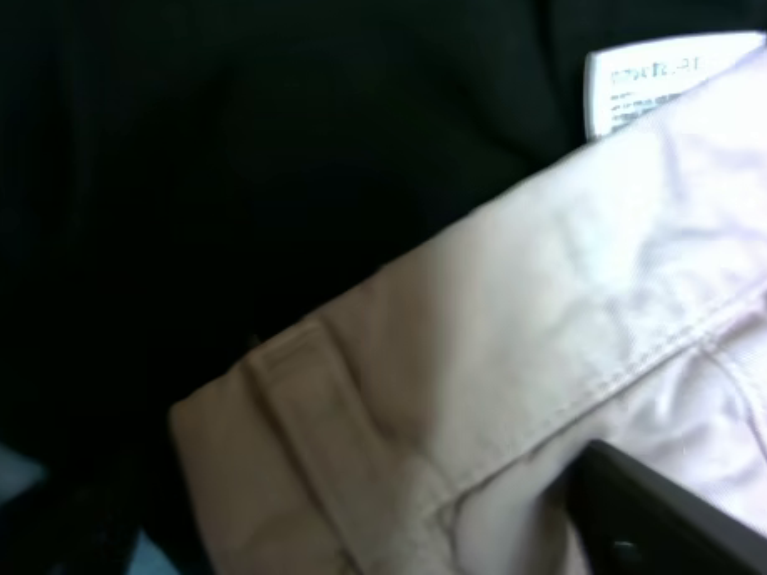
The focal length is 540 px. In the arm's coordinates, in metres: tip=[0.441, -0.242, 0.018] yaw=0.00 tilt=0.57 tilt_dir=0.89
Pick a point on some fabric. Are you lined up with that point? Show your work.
Fabric: at (645, 310)
Spot straight below the gripper: (355, 470)
Offset right in the image ~ 0.044 m
Offset up in the image ~ 0.028 m
Image right, in the arm's axes = (cos(yaw), sin(yaw)) = (cos(0.00), sin(0.00)) = (1.000, 0.000)
Image up, in the arm's axes = (-sin(yaw), cos(yaw)) = (0.000, 1.000)
Move = offset right * image right + offset up * image up = 0.044 * (1.000, 0.000) + 0.028 * (0.000, 1.000) = (0.044, 0.028) m
New position = tip + move = (0.441, -0.242) + (0.044, 0.028) = (0.485, -0.214) m
Length of the move = sqrt(0.044**2 + 0.028**2) = 0.052 m
Lined up (within 0.02 m)? 0.052 >= 0.02, so no
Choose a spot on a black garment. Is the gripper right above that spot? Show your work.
Black garment: at (144, 151)
Spot straight below the gripper: (355, 470)
Offset right in the image ~ -0.035 m
Offset up in the image ~ 0.051 m
Image right, in the arm's axes = (cos(yaw), sin(yaw)) = (cos(0.00), sin(0.00)) = (1.000, 0.000)
Image up, in the arm's axes = (-sin(yaw), cos(yaw)) = (0.000, 1.000)
Move = offset right * image right + offset up * image up = -0.035 * (1.000, 0.000) + 0.051 * (0.000, 1.000) = (-0.035, 0.051) m
New position = tip + move = (0.441, -0.242) + (-0.035, 0.051) = (0.406, -0.191) m
Length of the move = sqrt((-0.035)**2 + 0.051**2) = 0.062 m
Lined up (within 0.02 m)? 0.062 >= 0.02, so no
